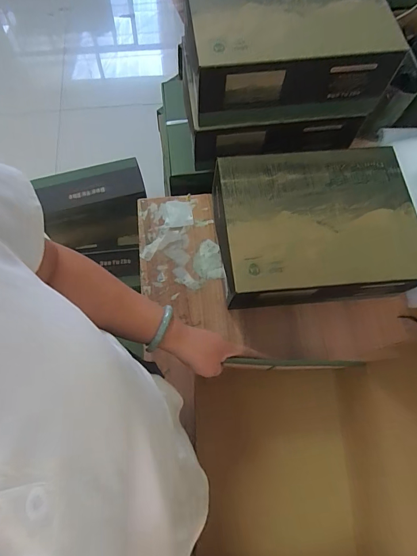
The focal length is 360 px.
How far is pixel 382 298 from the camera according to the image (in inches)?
27.48

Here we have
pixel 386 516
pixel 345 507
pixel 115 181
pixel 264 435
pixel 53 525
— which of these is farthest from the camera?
pixel 115 181

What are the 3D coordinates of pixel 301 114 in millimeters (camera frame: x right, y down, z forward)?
(168, -300, 647)

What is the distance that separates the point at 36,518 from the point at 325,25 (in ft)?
2.348

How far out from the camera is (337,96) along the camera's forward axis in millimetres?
619

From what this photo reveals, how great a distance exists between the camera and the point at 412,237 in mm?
612

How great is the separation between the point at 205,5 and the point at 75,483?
699mm

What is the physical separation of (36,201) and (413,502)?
575mm

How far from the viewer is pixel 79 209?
1.040m

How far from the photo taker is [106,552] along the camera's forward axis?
21.8 centimetres

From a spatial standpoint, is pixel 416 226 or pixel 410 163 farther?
pixel 410 163

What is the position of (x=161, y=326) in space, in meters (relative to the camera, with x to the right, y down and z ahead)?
(-0.062, 0.061, 0.479)

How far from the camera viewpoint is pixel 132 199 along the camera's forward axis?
1.032 metres

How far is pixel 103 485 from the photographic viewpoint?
0.743 ft

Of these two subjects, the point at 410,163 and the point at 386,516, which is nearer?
the point at 386,516

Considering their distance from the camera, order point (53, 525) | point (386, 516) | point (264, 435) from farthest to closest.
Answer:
1. point (264, 435)
2. point (386, 516)
3. point (53, 525)

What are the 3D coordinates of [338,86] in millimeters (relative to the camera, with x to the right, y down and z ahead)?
(217, -323, 596)

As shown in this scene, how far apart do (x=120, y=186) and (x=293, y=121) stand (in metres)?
0.550

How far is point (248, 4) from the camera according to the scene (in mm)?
571

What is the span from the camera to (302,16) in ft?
1.827

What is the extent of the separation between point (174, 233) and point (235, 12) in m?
0.404

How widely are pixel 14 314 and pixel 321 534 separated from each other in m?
0.585
